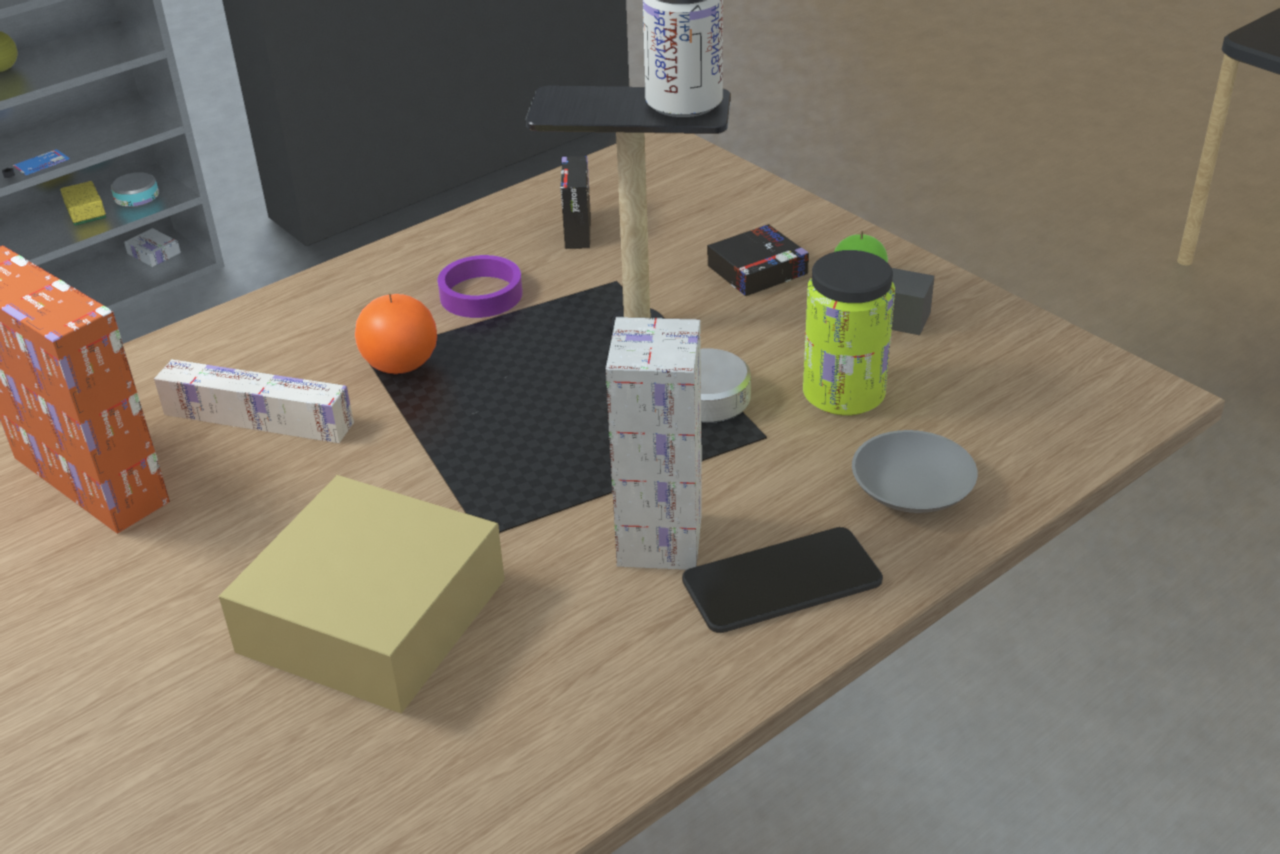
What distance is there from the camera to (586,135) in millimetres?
3392

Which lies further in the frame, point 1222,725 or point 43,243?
point 43,243

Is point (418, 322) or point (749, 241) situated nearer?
point (418, 322)

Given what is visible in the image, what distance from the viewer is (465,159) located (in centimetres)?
319.1

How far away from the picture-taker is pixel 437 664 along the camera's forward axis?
3.876 feet

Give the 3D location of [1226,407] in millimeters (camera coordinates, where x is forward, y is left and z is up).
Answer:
(2507, -1007, 33)

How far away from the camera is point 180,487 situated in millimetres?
1374

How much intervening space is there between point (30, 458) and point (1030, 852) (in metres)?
1.248

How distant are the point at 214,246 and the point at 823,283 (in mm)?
1903

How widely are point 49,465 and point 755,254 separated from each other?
76.1 cm

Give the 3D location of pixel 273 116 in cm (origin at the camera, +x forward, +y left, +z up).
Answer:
(287.1, 72.1, 61.1)

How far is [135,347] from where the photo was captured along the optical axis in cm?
156.3

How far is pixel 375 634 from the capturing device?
3.683 ft

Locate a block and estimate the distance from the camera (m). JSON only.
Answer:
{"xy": [911, 300], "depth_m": 1.514}

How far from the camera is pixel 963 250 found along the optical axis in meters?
2.939

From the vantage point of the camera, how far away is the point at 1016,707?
199.4cm

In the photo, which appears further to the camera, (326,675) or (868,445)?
(868,445)

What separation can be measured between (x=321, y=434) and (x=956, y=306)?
0.685 meters
